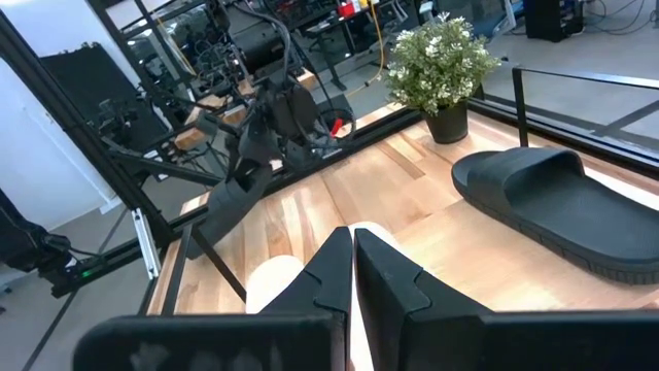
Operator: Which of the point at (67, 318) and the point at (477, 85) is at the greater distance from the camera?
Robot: The point at (67, 318).
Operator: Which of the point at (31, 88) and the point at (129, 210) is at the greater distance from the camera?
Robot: The point at (129, 210).
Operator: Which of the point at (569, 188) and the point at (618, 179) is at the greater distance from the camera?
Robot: The point at (618, 179).
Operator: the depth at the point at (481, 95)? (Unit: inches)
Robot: 28.8 inches.
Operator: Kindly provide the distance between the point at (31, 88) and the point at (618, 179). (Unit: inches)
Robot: 36.2 inches.
